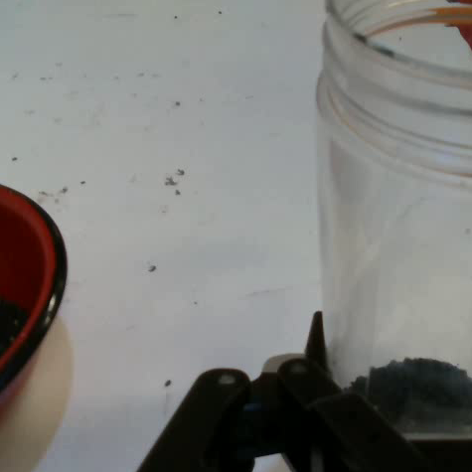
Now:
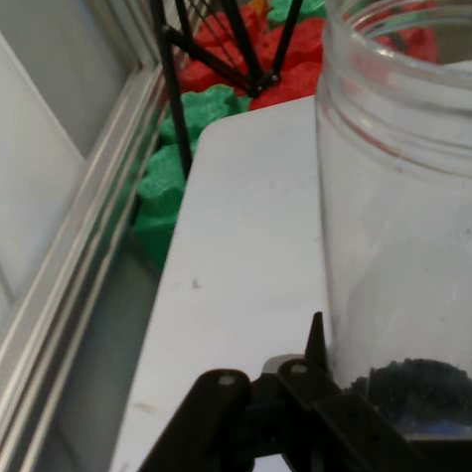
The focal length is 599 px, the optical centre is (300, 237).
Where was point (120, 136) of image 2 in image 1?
out of view
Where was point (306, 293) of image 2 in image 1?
out of view
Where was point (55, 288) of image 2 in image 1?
out of view
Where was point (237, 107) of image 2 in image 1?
out of view
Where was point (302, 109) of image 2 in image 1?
out of view
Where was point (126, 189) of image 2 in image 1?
out of view
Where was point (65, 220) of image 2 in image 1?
out of view
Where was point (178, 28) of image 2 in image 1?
out of view
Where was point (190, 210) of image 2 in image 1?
out of view
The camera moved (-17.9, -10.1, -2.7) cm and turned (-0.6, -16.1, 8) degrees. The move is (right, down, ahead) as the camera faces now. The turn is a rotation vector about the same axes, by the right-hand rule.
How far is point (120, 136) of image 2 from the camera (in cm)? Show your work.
Same point in image 1: out of view, so can't triangulate
Depth ≈ 86.9 cm
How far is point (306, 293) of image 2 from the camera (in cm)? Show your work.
Same point in image 1: out of view, so can't triangulate
Depth ≈ 51.9 cm
